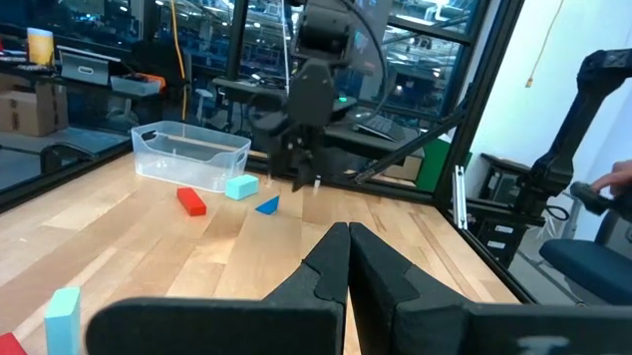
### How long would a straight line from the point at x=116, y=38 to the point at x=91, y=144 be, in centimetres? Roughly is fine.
109

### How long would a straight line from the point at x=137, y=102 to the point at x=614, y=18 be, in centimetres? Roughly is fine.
374

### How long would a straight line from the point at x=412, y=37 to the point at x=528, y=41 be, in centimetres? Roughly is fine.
105

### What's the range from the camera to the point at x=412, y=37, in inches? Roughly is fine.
131

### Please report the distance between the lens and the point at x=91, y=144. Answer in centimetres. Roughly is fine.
305

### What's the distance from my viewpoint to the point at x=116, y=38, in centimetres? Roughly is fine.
320

